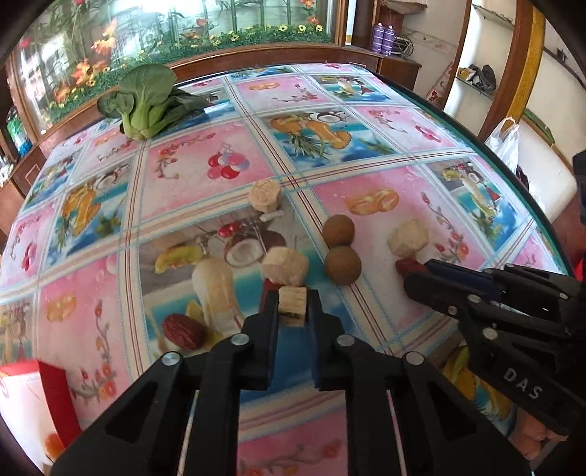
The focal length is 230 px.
> Find a cut chunk. Give the pixel, then the depth in metres. Don't guess: give "missing" if it isn't shown.
(264, 195), 0.154 meters
